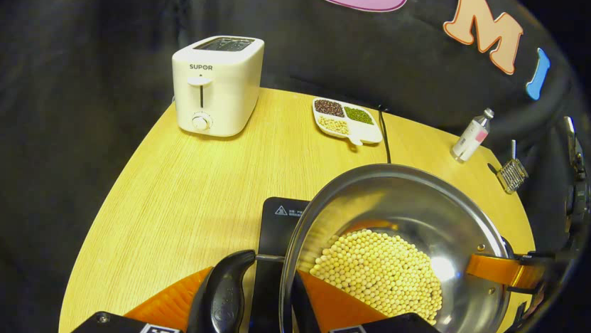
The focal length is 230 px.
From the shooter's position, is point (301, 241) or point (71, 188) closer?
point (301, 241)

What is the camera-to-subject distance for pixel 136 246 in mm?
203

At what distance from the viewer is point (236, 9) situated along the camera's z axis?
43.5 centimetres

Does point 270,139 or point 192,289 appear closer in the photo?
point 192,289

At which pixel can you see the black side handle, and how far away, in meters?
(227, 306), 0.086 meters

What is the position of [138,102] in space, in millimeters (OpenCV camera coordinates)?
(-318, -158, 372)

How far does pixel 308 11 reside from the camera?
1.423 feet

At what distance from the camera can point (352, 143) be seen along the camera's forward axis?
423mm

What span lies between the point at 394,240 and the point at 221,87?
31.3 cm

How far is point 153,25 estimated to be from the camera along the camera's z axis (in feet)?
1.074

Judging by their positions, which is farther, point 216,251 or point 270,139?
point 270,139

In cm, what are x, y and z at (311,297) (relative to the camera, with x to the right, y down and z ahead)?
(1.1, 7.3, 9.6)

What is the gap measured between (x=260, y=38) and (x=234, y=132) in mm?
346

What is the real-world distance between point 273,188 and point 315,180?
69 mm

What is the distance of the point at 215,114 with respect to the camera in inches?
12.91

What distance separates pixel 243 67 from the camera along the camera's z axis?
0.943ft

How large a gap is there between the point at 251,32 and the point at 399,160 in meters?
0.500

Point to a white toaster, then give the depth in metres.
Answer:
(217,85), 0.290 metres

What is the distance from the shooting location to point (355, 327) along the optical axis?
0.206 ft

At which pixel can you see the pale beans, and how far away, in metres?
(376,273), 0.183 metres
